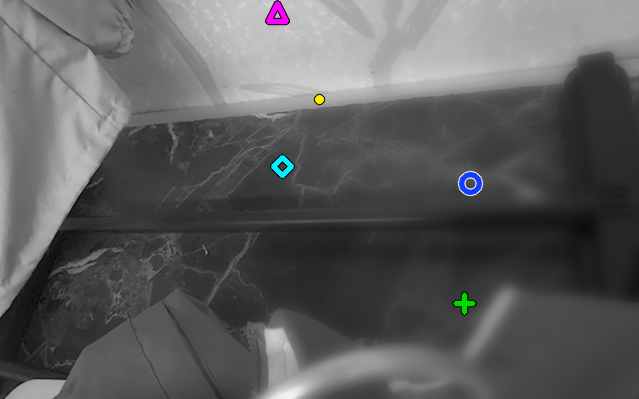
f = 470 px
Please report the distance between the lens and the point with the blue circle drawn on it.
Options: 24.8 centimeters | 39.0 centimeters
39.0 centimeters
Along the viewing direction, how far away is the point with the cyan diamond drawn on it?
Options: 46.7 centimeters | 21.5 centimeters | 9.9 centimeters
46.7 centimeters
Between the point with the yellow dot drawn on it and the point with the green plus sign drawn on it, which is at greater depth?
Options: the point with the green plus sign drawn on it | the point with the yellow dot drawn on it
the point with the yellow dot drawn on it
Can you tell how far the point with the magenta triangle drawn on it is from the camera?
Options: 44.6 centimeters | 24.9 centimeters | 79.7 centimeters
44.6 centimeters
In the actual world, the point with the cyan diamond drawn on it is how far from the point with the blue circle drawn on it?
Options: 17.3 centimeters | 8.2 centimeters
17.3 centimeters
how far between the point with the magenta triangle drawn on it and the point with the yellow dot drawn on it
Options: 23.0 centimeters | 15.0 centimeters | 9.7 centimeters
9.7 centimeters
